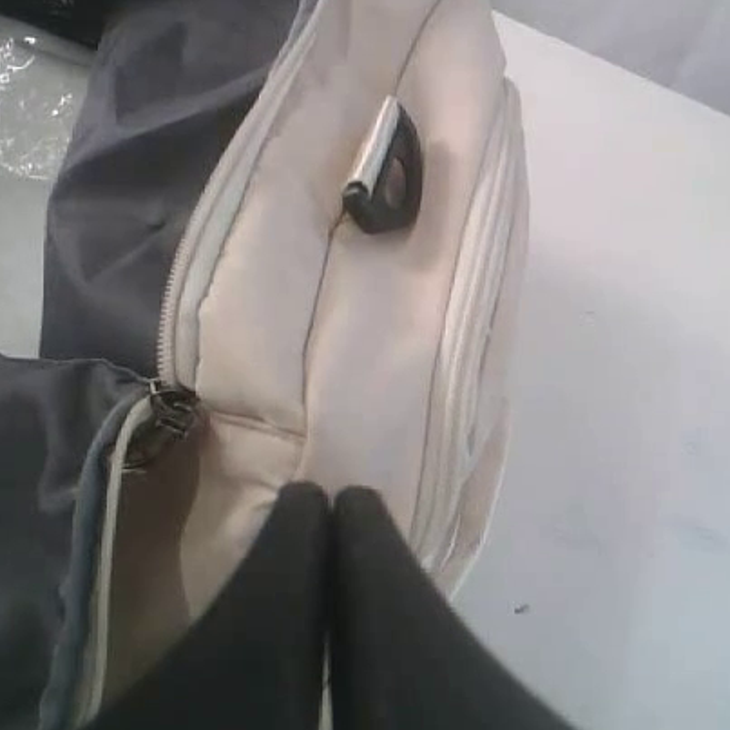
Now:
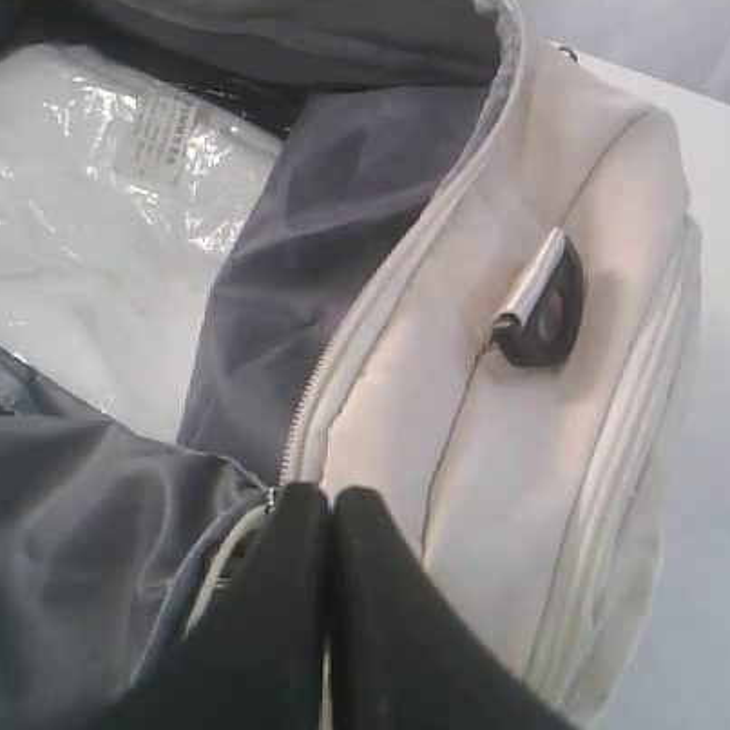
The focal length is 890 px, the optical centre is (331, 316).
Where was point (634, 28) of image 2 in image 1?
[608, 18]
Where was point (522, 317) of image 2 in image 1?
moved
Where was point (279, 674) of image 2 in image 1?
on the gripper
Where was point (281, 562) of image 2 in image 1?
on the gripper
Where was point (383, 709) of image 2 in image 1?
on the gripper
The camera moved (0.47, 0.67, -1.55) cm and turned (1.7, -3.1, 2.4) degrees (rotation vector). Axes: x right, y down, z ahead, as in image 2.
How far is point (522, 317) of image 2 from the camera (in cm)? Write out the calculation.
In image 1: it moved, so can't triangulate
Estimated depth ≈ 25.7 cm
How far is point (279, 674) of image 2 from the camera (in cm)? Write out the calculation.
In image 1: it moves with the camera, so can't triangulate
Estimated depth ≈ 7.4 cm
